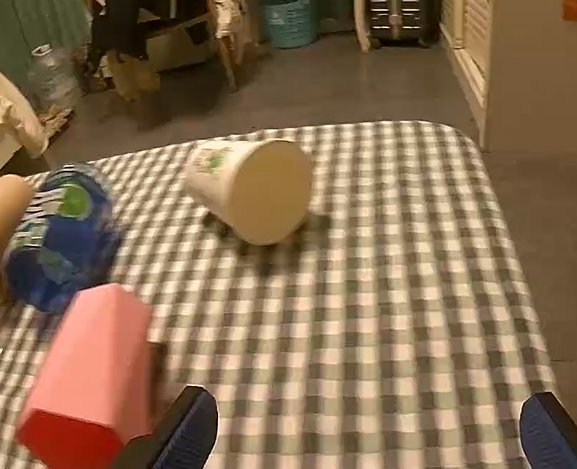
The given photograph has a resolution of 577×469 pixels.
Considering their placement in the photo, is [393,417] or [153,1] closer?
[393,417]

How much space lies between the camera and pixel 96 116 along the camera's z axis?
2288 mm

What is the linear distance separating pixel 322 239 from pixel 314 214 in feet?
0.100

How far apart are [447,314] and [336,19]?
2.615 metres

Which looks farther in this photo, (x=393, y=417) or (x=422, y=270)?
(x=422, y=270)

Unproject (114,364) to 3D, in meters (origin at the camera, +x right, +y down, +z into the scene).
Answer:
(-0.085, 0.059, 0.192)

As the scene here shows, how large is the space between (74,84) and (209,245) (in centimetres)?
282.6

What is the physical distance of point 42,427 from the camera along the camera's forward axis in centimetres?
16.2

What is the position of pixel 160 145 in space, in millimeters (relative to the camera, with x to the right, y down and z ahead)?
(-537, -369, 1756)

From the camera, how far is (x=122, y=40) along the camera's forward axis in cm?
155.9

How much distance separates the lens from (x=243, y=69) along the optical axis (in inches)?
90.41

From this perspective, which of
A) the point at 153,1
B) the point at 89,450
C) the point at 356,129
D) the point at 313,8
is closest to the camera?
the point at 89,450

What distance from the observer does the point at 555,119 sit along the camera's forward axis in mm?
1134

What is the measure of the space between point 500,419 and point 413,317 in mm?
78

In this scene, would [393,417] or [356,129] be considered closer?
[393,417]

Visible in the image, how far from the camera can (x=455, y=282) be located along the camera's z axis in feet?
0.820

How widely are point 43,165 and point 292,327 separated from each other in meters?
1.769

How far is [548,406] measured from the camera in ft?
0.281

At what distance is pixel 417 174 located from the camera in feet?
1.128

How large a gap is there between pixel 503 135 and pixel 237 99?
3.948 feet

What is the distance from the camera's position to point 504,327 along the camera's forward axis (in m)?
0.219

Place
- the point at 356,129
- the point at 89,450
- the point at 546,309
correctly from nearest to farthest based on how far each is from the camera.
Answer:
the point at 89,450 < the point at 356,129 < the point at 546,309

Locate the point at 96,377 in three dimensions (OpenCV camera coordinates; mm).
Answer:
(-90, 62, 182)
